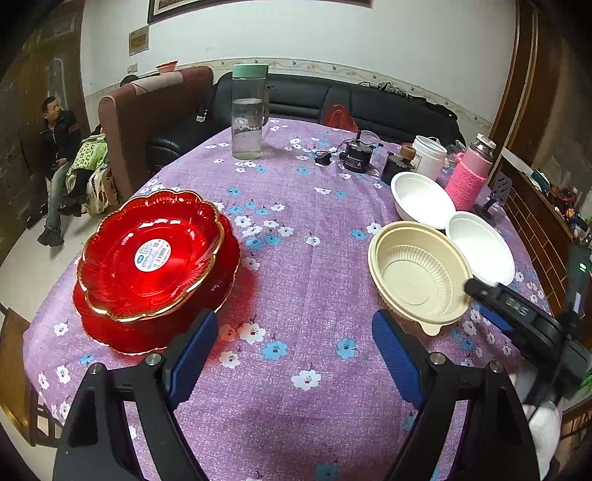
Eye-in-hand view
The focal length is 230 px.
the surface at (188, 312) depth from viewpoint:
16.2 centimeters
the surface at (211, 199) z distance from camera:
34.6 centimeters
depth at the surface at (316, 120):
130.4 centimeters
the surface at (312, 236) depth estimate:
31.5 centimeters
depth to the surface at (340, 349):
21.1 centimeters
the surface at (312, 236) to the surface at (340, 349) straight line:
16.0 centimeters
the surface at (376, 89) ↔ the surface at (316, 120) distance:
51.4 centimeters
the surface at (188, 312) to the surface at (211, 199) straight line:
23.2 centimeters
